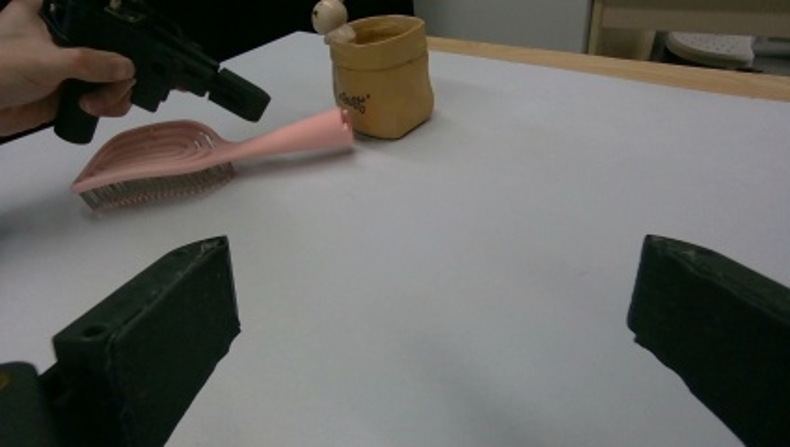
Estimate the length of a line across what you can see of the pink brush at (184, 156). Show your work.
Real size ≈ 20.5 cm
Endpoints: (78, 176), (351, 126)
Apparent size = √((351 − 78)² + (176 − 126)²) = 278 px
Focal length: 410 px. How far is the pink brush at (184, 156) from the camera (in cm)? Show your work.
Distance = focal length × real size / apparent size = 410 × 20.5 / 278 = 30.2 cm
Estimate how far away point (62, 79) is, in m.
0.26
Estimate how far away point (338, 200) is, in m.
0.28
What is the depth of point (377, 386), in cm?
16.8
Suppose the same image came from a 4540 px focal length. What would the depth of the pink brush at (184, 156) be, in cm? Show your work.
Distance = focal length × real size / apparent size = 4540 × 20.5 / 278 = 334.8 cm
